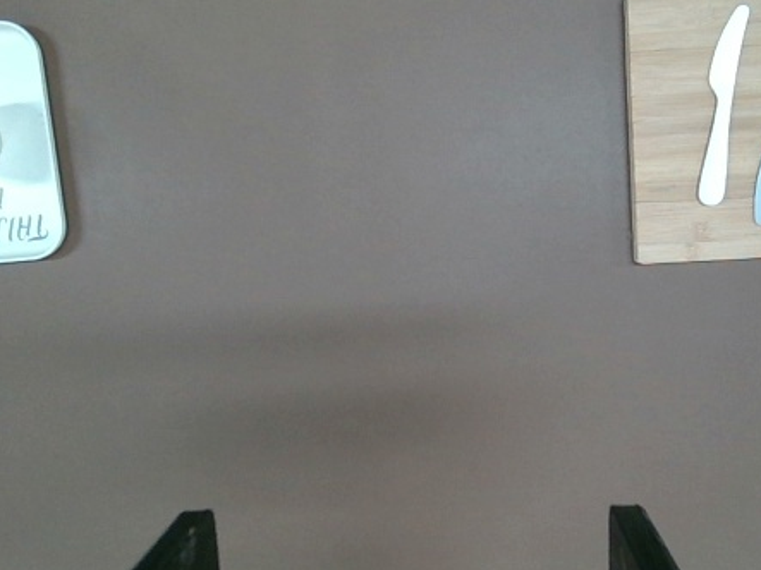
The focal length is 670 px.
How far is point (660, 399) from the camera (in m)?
0.620
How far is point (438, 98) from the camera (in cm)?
60.2
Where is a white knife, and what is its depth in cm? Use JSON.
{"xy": [725, 55], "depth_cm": 57.4}
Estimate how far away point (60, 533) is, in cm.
65.9
